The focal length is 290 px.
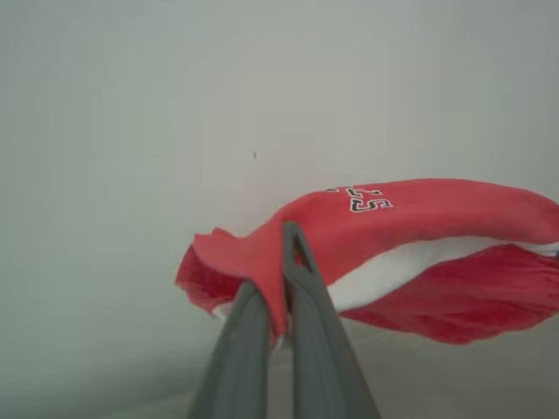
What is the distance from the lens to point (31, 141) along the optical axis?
27.2cm

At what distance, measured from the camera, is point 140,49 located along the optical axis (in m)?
0.30

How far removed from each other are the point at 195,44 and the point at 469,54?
16.45 inches

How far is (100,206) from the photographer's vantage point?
32.1cm

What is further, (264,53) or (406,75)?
(406,75)

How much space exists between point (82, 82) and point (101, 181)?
10.5 cm

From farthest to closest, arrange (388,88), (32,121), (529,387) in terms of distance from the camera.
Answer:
(388,88) > (529,387) > (32,121)

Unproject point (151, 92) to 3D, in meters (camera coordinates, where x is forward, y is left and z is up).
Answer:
(0.309, 0.143, 0.131)

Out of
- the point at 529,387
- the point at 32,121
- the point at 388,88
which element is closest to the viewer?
the point at 32,121

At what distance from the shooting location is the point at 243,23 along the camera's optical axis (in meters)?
0.33

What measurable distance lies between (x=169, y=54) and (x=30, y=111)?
0.497 ft

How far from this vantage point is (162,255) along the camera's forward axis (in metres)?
0.38

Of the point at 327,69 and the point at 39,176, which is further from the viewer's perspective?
the point at 327,69

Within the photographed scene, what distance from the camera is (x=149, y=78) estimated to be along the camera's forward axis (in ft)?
1.00

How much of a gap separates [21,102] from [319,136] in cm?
34.3

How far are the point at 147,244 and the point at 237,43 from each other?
10.82 inches

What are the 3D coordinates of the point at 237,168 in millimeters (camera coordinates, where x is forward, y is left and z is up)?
(376, 55, 55)

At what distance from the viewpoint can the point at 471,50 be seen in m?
0.43

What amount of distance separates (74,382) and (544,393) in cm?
59.8

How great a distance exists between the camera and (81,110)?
286 millimetres

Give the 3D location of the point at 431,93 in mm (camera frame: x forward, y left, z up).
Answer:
(439, -240, 183)

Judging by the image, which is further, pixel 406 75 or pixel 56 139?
pixel 406 75

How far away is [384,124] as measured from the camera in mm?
433
